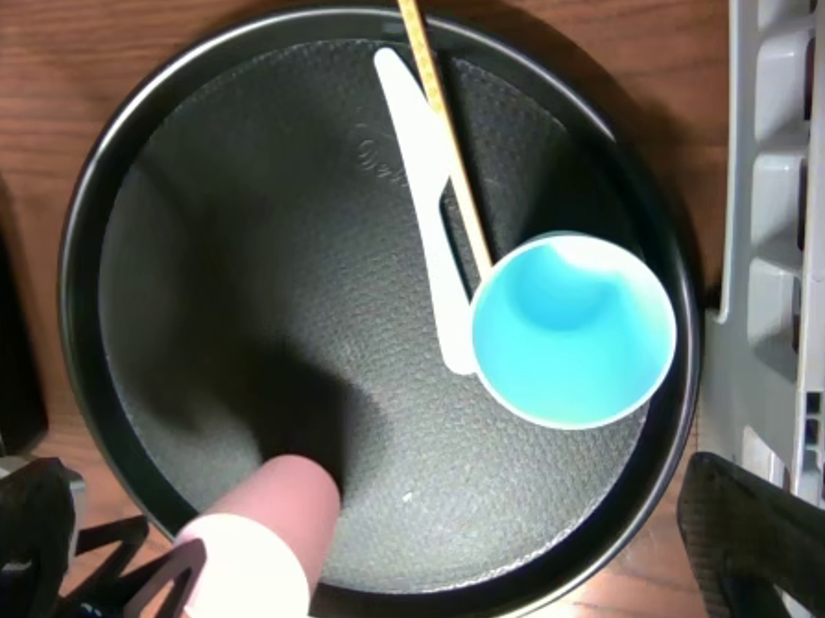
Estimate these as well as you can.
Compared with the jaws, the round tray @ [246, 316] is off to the left.
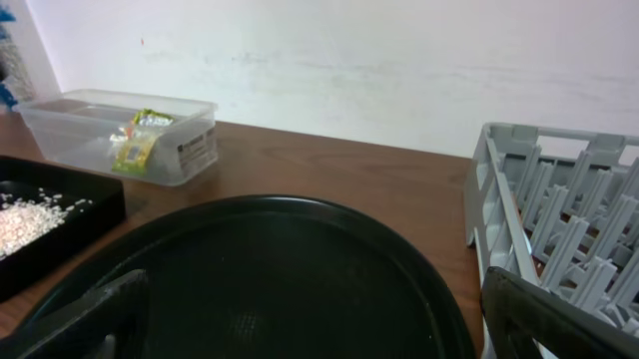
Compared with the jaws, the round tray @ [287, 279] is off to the left.
